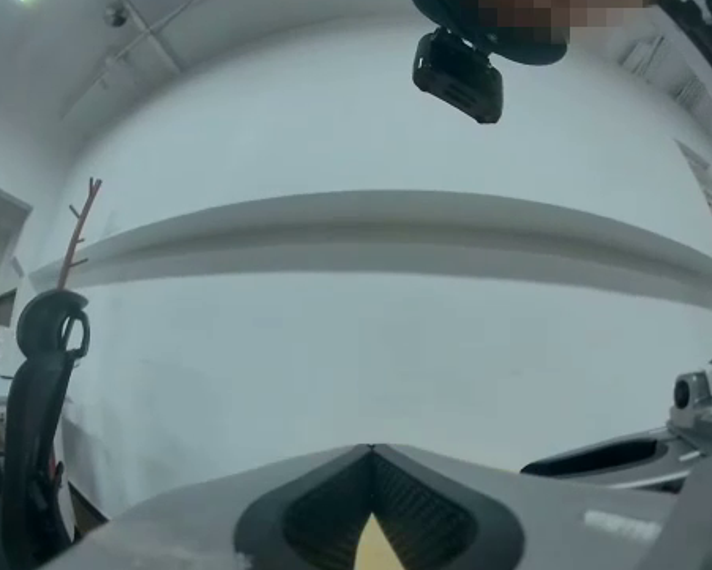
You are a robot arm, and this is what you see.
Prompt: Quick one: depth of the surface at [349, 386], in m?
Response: Looks like 0.574 m.

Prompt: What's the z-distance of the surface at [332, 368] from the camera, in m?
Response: The surface at [332, 368] sits about 0.596 m away.

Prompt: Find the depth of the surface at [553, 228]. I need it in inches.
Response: The depth is 22.9 in.

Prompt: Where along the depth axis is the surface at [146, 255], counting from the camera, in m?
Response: Somewhere near 0.878 m.

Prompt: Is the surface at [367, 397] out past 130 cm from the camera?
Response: nope

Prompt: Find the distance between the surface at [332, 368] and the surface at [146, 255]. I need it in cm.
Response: My estimate is 99.1 cm.

